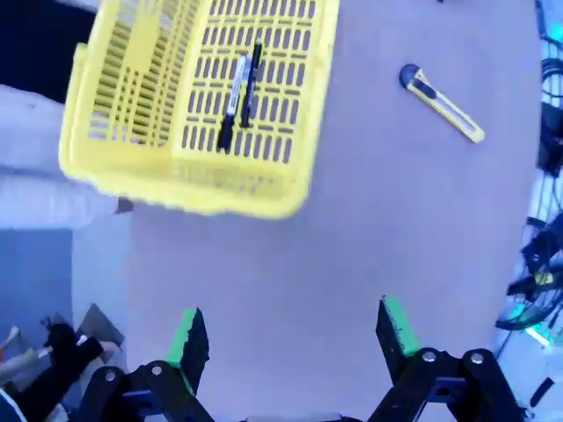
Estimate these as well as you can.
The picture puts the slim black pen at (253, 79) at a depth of 40.6 centimetres.
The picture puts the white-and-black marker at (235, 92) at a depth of 40.8 centimetres.
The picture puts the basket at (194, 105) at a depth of 43.2 centimetres.
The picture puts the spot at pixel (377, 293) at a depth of 41.7 centimetres.
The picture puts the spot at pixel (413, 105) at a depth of 38.5 centimetres.
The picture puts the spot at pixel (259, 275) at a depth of 44.4 centimetres.
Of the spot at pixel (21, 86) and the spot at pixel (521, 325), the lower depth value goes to the spot at pixel (21, 86).
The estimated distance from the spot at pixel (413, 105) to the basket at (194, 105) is 30.6 centimetres.
